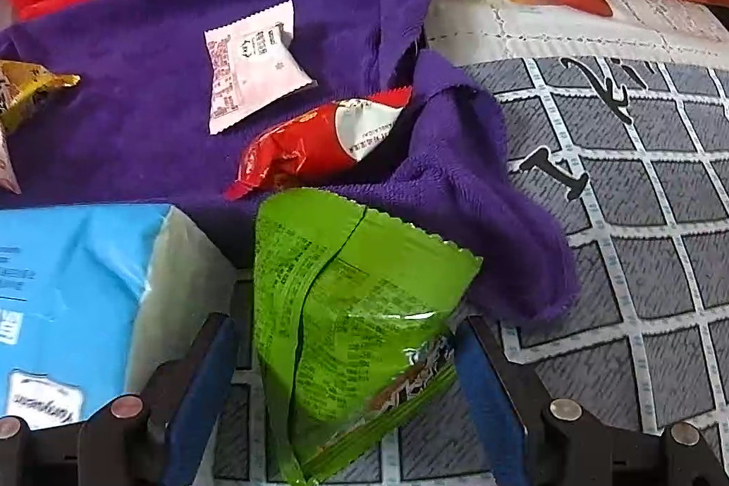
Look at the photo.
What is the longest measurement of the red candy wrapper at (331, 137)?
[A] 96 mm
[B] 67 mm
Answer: [B] 67 mm
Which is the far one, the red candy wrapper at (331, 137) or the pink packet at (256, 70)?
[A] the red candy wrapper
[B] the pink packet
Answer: [B] the pink packet
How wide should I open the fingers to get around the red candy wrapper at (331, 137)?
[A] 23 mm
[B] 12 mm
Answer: [A] 23 mm
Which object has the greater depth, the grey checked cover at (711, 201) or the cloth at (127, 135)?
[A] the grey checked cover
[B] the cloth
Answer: [B] the cloth
